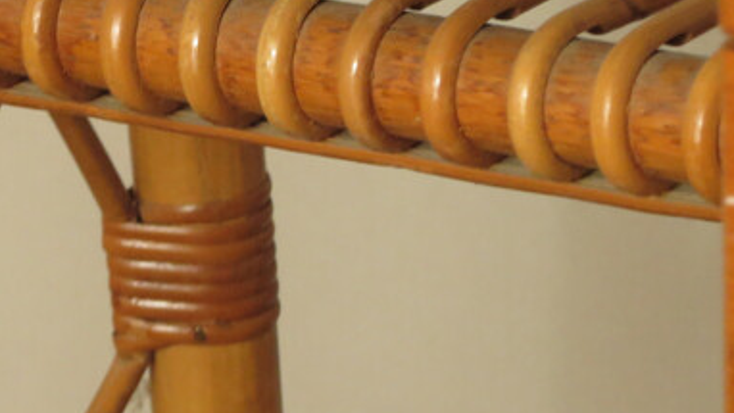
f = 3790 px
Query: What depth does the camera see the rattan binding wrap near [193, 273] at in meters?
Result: 0.727 metres
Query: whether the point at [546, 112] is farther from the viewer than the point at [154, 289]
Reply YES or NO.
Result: NO
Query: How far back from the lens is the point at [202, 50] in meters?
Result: 0.554 metres
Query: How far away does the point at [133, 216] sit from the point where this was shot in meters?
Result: 0.737 metres
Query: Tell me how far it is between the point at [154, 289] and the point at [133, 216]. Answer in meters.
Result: 0.015 metres
